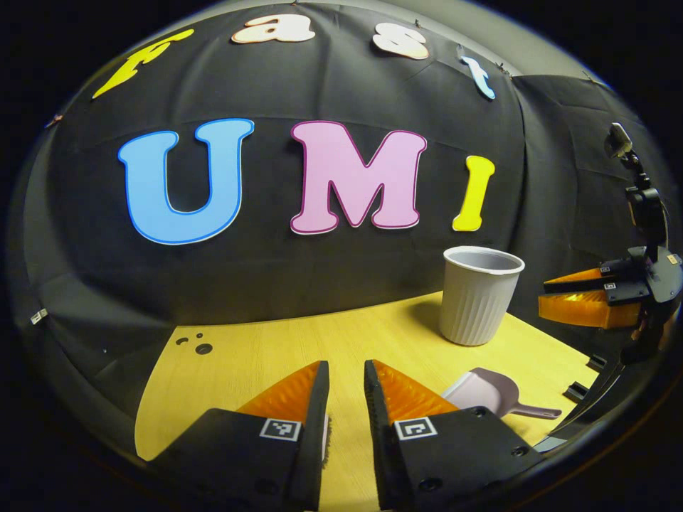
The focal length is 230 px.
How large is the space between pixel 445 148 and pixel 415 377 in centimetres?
64.9

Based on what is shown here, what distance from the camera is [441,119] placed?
47.1cm

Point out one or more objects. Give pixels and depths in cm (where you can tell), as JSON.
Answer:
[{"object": "desktop", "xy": [255, 355], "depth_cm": 47.0}, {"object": "small broom", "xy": [326, 436]}, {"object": "dustpan", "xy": [486, 391], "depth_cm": 31.2}]

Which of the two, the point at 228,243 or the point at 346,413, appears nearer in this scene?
the point at 346,413

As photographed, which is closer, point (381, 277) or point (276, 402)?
point (276, 402)

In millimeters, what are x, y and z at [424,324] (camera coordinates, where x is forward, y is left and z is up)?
(590, -236, -221)

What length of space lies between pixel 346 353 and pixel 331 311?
6.65 inches

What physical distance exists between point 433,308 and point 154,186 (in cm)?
85.3

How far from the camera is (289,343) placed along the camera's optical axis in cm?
53.0

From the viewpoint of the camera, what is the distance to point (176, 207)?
38.2 centimetres

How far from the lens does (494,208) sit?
668mm

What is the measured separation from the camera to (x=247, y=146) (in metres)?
0.39

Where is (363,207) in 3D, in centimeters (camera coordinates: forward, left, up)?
(52.0, -5.1, 13.0)

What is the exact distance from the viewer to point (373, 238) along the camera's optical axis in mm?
574

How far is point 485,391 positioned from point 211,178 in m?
0.75

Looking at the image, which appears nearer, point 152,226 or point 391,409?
point 391,409

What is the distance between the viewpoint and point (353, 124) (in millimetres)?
424

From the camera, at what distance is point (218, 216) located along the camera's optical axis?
428 millimetres
